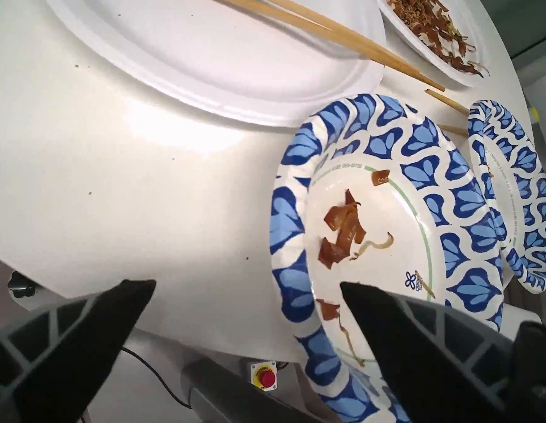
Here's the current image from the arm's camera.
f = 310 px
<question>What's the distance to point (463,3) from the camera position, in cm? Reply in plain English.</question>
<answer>Roughly 37.9 cm.</answer>
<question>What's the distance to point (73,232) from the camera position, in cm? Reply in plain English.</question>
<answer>Roughly 11.6 cm.</answer>
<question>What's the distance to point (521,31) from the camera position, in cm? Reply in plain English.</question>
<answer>Roughly 129.5 cm.</answer>
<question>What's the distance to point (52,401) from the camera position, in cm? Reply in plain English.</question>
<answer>Roughly 5.7 cm.</answer>
